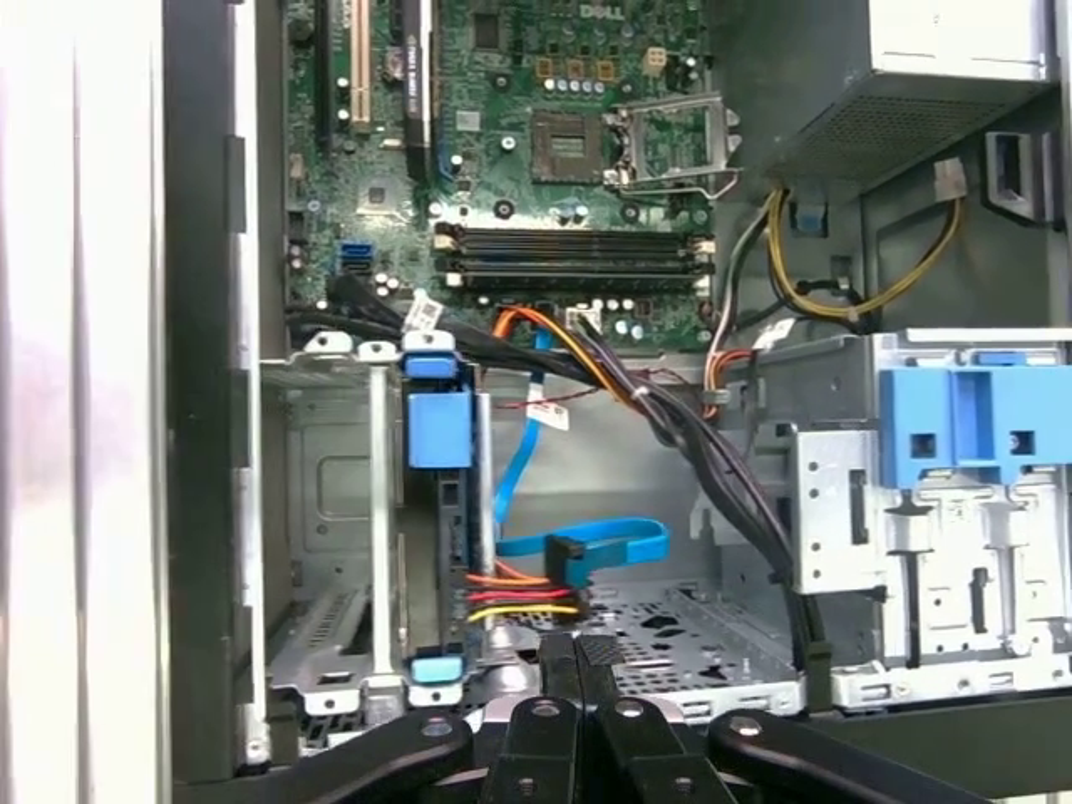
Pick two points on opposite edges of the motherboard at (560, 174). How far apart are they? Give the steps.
True size ≈ 24.8 cm
Edges: (289, 173), (731, 176)
Size in pixels = √((731 − 289)² + (176 − 173)²) = 442 px
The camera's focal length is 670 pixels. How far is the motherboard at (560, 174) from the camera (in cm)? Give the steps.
Depth = focal length × true size ÷ size in pixels = 670 × 24.8 ÷ 442 = 37.6 cm
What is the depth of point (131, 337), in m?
0.369
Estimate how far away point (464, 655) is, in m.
0.237
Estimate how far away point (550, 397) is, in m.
0.361
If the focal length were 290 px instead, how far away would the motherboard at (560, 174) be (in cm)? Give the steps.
Depth = focal length × true size ÷ size in pixels = 290 × 24.8 ÷ 442 = 16.3 cm
